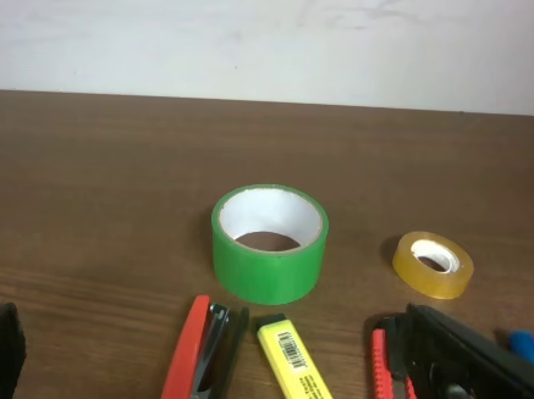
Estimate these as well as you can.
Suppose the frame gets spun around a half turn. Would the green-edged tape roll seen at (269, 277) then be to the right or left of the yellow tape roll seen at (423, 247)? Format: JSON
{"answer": "right"}

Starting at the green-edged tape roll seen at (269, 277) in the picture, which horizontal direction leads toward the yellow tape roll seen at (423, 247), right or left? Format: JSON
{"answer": "right"}

